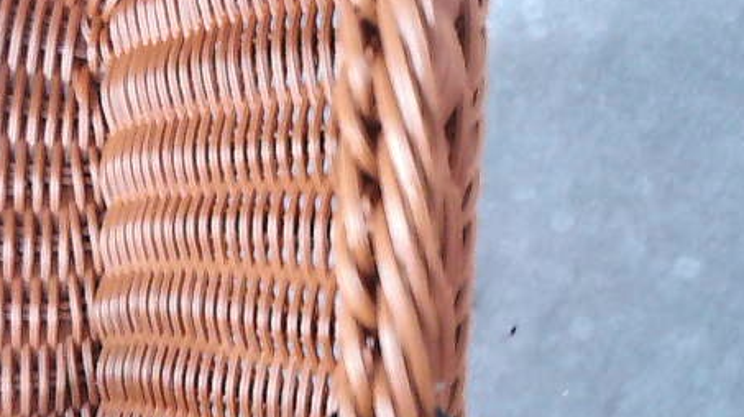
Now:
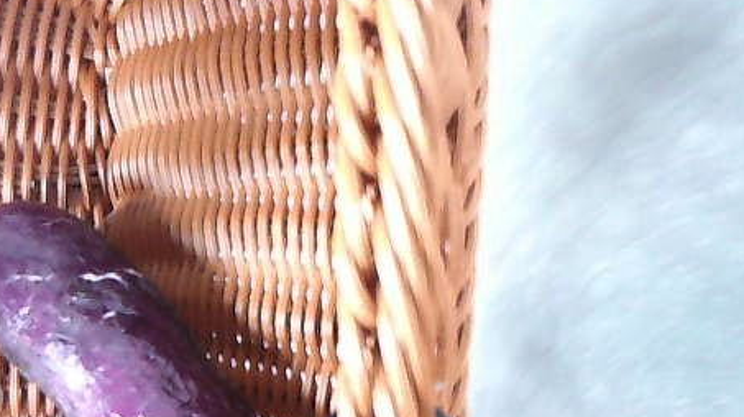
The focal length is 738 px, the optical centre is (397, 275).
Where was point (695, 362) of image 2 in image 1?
hidden
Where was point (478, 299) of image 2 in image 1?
hidden
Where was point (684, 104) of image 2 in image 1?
hidden
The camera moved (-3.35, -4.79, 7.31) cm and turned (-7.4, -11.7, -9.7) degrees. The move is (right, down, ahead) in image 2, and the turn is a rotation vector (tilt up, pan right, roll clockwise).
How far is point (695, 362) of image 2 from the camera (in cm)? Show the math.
Same point in image 1: hidden, so can't triangulate
Depth by eye ≈ 30.2 cm
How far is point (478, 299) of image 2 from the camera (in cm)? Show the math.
Same point in image 1: hidden, so can't triangulate
Depth by eye ≈ 36.0 cm
